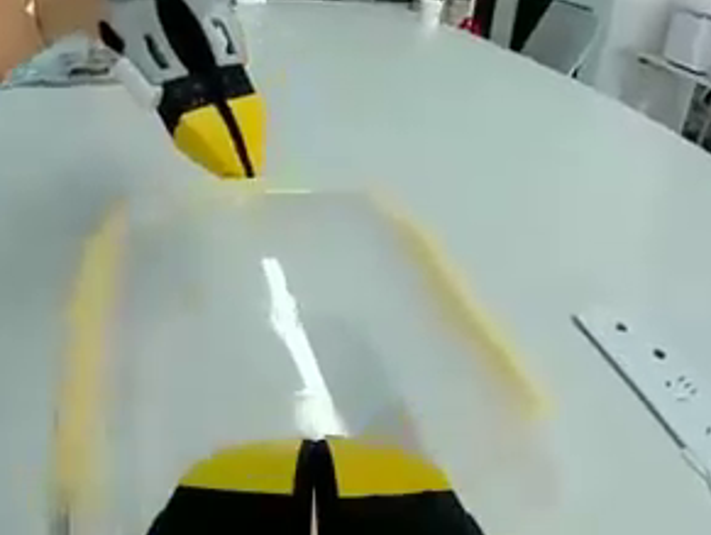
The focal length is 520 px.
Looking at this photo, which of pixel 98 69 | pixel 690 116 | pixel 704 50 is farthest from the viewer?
pixel 690 116

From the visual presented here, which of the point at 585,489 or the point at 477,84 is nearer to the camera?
the point at 585,489

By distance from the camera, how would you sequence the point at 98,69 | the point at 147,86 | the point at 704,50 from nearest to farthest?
the point at 147,86
the point at 98,69
the point at 704,50

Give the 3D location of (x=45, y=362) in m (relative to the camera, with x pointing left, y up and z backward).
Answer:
(0.161, -0.054, -0.233)

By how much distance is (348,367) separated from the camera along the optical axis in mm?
271

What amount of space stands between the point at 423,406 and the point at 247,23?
1.105 meters

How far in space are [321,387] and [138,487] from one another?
10.4 centimetres

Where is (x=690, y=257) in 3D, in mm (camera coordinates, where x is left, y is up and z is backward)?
(-322, 1, -421)

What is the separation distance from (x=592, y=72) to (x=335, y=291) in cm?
266.4

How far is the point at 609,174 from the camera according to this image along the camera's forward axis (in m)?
0.565

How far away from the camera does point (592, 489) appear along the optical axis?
0.715 ft

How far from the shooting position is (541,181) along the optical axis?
1.692 feet

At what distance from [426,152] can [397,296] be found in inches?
10.13

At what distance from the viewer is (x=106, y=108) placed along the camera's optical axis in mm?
543

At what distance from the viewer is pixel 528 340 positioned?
30.6cm

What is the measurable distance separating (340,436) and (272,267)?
138mm

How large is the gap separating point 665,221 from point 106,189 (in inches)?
21.54

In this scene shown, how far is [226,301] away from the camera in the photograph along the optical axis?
0.981ft

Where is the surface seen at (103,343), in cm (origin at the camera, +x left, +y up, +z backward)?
(13.4, -4.4, -25.3)

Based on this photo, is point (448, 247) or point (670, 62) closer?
point (448, 247)

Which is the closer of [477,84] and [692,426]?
[692,426]

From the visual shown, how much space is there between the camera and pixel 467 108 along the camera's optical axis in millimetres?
699

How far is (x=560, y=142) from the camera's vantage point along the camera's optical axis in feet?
2.077
